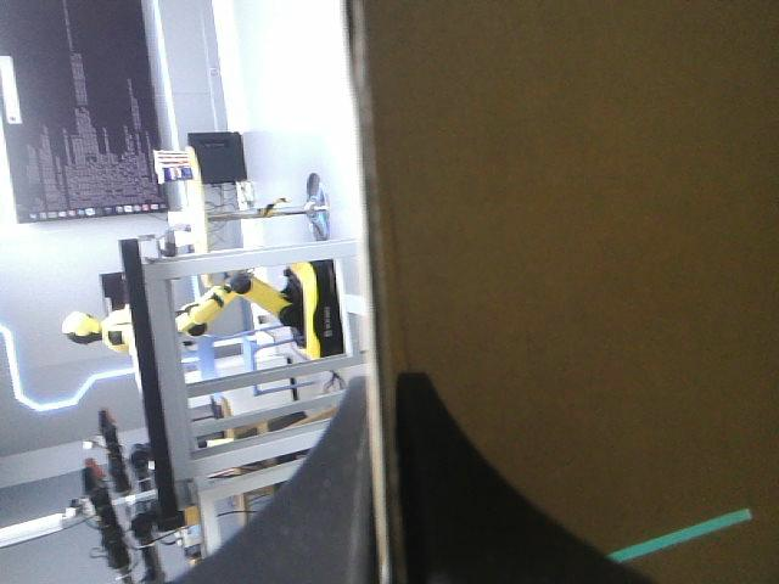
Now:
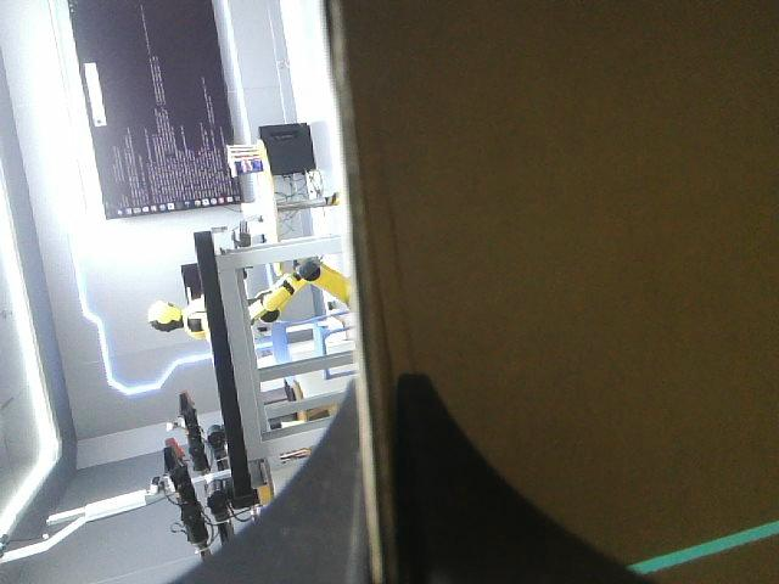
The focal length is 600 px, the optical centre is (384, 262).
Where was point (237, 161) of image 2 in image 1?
[166, 167]
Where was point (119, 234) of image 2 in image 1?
[32, 239]
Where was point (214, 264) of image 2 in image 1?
[141, 274]
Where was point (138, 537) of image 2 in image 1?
[48, 563]
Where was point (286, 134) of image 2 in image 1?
[217, 142]
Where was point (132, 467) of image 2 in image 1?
[43, 490]
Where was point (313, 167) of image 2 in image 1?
[244, 177]
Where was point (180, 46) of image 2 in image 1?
[105, 46]
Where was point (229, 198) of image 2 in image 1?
[154, 206]
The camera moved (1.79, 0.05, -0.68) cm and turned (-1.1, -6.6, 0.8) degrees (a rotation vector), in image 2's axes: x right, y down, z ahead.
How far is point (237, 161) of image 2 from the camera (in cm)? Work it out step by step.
Match in image 1: (166, 167)
Lens distortion: small
Without the rotation = (166, 167) rotated by (1.1, 6.6, -0.8) degrees = (240, 161)
Parallax in x = 240 - 237 = 3 px, too small to triangulate
Estimated depth ≈ 396.9 cm
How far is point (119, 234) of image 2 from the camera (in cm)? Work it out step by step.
Match in image 1: (32, 239)
Lens distortion: small
Without the rotation = (32, 239) rotated by (1.1, 6.6, -0.8) degrees = (119, 233)
Parallax in y = 233 - 234 = -1 px, too small to triangulate
Estimated depth ≈ 439.2 cm
